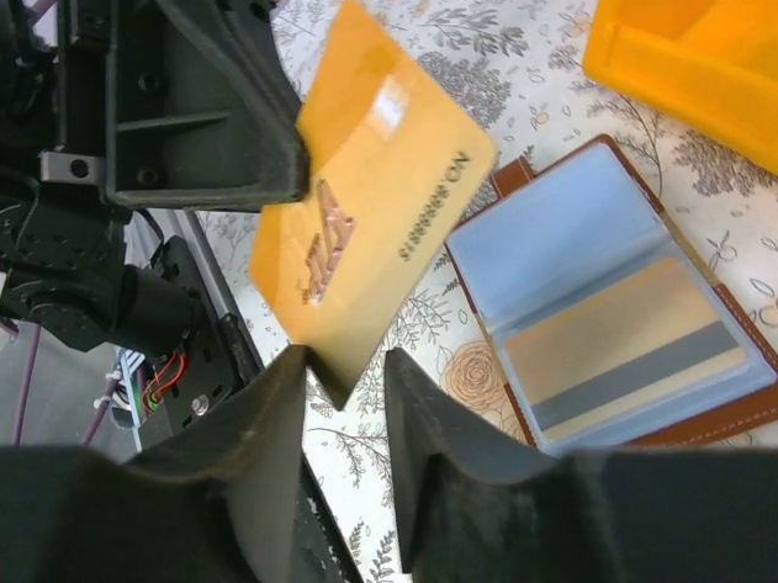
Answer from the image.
Prompt: Exceeds 10cm in width: the gold credit card @ [641, 339]? (yes/no)
Response: no

Prompt: Next, the distance between the brown card holder @ [776, 401] and the gold credit card @ [641, 339]. Measure in cm. No need to be exact.
Response: roughly 5cm

Prompt: The gold credit card @ [641, 339], length end to end? Measure in cm. No need to be exact.
Response: roughly 9cm

Prompt: i need the depth for the gold credit card @ [641, 339]
Measure in cm. No need to be exact.
Response: roughly 23cm

